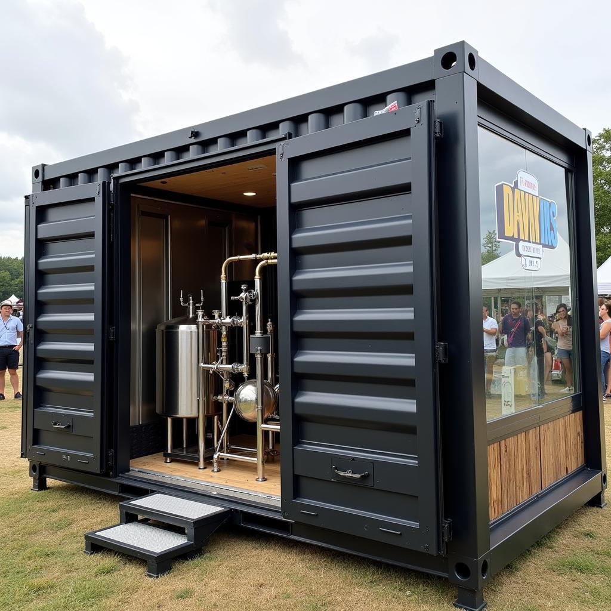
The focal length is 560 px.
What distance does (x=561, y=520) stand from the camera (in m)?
3.71

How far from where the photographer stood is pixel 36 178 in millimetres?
5086

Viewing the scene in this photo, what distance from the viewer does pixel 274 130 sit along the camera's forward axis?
3564mm

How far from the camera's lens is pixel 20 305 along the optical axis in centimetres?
1905

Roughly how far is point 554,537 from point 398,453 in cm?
162

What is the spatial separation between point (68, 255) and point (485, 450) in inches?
141

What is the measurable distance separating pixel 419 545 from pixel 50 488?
364 cm

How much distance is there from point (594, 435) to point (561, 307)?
112cm

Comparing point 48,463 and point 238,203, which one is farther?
point 238,203

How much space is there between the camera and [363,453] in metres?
2.96

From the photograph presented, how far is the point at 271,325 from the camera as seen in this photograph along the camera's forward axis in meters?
5.21

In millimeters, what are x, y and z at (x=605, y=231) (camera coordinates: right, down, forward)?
(15105, -3712, 28203)

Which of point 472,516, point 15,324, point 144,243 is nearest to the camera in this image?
point 472,516

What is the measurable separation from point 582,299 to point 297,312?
252cm

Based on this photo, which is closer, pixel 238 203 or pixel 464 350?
pixel 464 350

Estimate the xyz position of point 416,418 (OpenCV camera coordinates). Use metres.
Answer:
(0.54, 0.55, 2.73)

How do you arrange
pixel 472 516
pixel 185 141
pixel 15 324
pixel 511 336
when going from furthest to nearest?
pixel 15 324, pixel 185 141, pixel 511 336, pixel 472 516

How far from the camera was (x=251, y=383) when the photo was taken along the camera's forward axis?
186 inches

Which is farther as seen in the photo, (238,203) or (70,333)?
(238,203)

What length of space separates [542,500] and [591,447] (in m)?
1.11

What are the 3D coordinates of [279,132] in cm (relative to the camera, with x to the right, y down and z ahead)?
(-16, -108, 350)

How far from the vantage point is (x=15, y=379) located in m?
10.3

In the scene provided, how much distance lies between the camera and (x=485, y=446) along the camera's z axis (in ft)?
9.12
